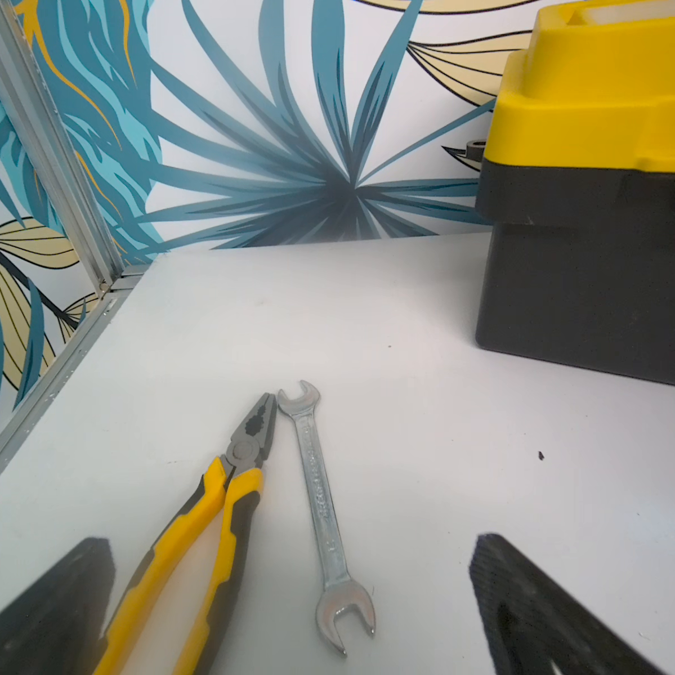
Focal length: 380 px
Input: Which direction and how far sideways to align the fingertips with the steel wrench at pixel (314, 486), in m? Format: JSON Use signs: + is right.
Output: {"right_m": 0.014}
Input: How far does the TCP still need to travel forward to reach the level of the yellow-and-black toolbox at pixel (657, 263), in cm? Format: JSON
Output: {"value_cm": 12.7}
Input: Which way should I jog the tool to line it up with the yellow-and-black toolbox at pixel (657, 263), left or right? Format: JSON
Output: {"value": "right"}
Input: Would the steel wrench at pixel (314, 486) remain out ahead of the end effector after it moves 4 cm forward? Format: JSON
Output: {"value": true}
